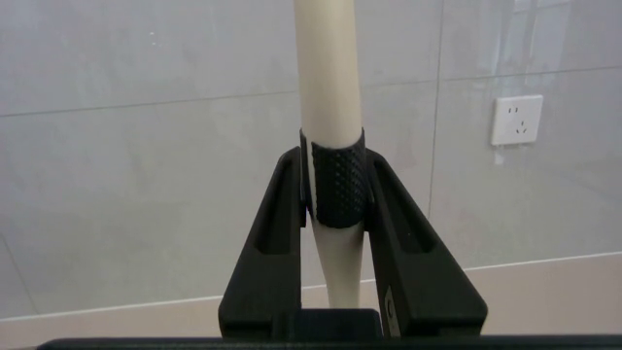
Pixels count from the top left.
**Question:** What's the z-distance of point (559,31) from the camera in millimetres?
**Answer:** approx. 531 millimeters

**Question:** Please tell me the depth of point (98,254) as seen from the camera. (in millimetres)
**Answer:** approx. 608 millimeters

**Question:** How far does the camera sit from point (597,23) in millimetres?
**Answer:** approx. 532 millimeters

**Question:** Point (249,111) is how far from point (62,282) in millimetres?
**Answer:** approx. 493 millimeters

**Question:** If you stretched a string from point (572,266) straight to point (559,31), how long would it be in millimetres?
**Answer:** approx. 489 millimeters

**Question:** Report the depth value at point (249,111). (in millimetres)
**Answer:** approx. 551 millimeters

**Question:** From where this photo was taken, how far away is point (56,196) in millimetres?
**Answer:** approx. 567 millimeters

